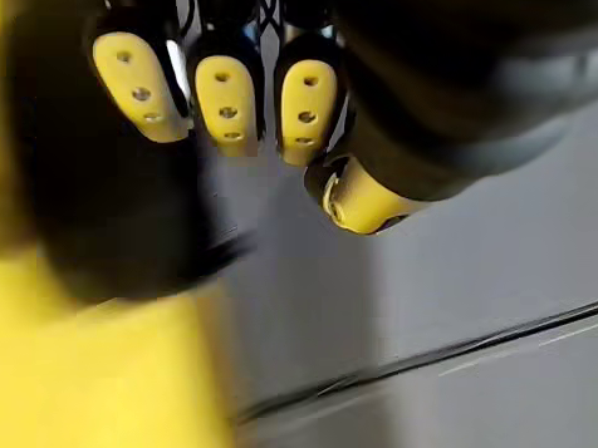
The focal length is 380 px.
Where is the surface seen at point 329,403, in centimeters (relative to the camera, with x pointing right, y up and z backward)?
(6.1, -35.0, -76.1)

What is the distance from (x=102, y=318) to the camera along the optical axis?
16.7 centimetres

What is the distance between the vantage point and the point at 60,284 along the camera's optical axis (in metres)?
0.144

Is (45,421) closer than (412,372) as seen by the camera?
Yes

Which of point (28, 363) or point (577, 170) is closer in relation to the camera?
point (28, 363)

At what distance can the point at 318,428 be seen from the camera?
0.761 m

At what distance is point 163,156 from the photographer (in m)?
0.188

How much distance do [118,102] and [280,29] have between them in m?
0.048

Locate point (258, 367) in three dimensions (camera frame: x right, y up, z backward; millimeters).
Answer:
(-76, -267, -722)

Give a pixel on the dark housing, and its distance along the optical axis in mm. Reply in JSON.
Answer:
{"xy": [116, 222], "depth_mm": 176}

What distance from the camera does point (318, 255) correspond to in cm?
71.7

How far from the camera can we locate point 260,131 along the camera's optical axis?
11.2 cm

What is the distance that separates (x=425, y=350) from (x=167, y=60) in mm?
823

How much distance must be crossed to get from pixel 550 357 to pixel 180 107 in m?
0.998

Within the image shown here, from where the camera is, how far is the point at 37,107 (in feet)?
0.494

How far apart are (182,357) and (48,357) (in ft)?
0.472

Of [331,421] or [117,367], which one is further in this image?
[331,421]

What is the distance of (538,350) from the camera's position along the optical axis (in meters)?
0.843
